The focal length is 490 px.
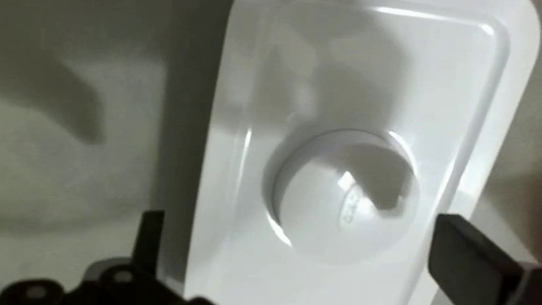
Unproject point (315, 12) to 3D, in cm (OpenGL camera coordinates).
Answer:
(1.6, 5.3, -19.0)

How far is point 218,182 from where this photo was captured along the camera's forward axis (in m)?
0.210

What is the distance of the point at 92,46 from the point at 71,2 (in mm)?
17

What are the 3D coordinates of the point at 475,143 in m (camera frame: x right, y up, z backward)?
(0.085, 0.003, -0.219)

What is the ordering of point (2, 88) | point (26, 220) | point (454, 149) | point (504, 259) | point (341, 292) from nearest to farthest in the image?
point (504, 259) → point (2, 88) → point (26, 220) → point (454, 149) → point (341, 292)

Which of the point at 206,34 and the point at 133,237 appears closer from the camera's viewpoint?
the point at 206,34

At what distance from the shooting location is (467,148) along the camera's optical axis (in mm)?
222

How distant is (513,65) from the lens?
20.7 centimetres

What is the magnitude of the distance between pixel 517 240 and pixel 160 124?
18.1 cm

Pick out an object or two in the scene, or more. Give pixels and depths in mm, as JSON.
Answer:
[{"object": "white lid", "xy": [357, 152], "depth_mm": 196}]

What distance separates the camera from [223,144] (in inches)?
8.04

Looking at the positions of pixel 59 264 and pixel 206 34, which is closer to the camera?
pixel 206 34

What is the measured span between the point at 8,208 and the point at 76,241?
3.3cm

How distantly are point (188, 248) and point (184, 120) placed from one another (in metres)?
0.064

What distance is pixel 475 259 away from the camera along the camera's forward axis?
14.1 centimetres

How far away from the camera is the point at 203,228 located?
212mm

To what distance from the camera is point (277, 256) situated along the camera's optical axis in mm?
231

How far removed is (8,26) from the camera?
0.173 meters
